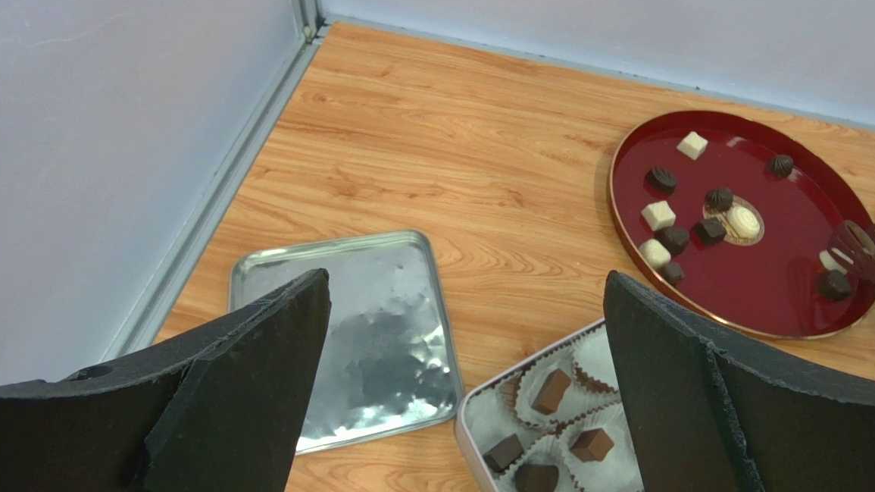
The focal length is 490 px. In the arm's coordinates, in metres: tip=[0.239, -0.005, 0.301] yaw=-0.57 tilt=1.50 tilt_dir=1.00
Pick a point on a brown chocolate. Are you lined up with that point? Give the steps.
Brown chocolate: pixel (554, 387)
Where the gripper would land, going straight down: (430, 462)
Offset right in the picture: about 0.098 m
Offset up in the picture: about 0.056 m
Picture right, in the arm's axes = (cos(yaw), sin(yaw)) = (cos(-0.57), sin(-0.57)) = (0.842, -0.540)
Picture up, in the arm's axes = (-sin(yaw), cos(yaw)) = (0.540, 0.842)
Move = offset right * picture right + offset up * picture up = 0.098 * (0.842, -0.540) + 0.056 * (0.540, 0.842) = (0.113, -0.006) m
New position = tip + move = (0.239, -0.005) + (0.113, -0.006) = (0.352, -0.011) m
Length of the move = sqrt(0.113^2 + (-0.006)^2) = 0.113 m
Lined up (within 0.02 m)? 0.113 >= 0.02, so no
